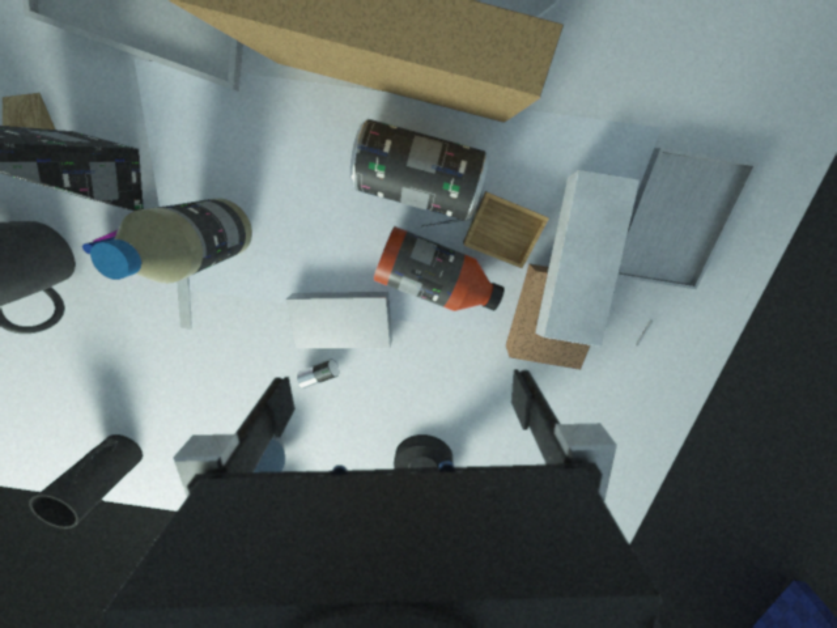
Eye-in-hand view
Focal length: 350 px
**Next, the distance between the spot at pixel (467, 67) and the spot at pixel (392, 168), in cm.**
11.8 cm.

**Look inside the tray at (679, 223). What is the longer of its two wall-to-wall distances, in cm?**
12.4 cm.

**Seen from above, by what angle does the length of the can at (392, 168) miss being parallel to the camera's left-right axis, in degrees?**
14 degrees.

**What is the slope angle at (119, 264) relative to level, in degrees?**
1 degree.

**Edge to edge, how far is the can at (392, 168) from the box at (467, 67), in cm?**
2.8 cm.

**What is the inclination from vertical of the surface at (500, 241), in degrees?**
90 degrees.

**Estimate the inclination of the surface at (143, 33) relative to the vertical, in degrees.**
90 degrees.

